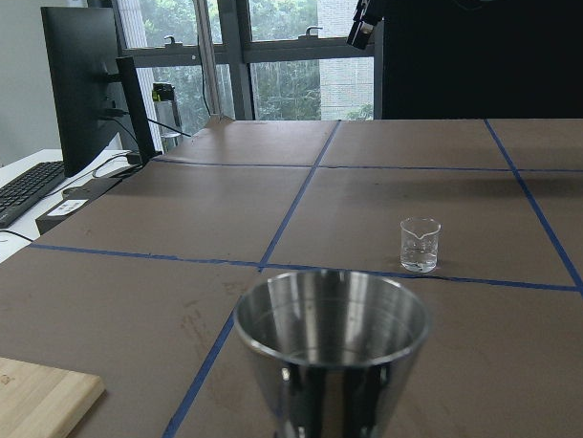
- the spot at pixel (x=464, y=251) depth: 618mm.
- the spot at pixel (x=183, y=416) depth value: 400mm.
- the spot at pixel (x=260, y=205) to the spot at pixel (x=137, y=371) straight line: 407mm.
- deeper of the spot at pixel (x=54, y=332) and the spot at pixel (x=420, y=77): The spot at pixel (x=420, y=77).
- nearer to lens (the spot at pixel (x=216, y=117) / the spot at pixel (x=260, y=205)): The spot at pixel (x=260, y=205).
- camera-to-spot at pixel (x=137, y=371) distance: 453mm.
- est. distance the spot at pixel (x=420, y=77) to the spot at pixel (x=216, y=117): 648mm.
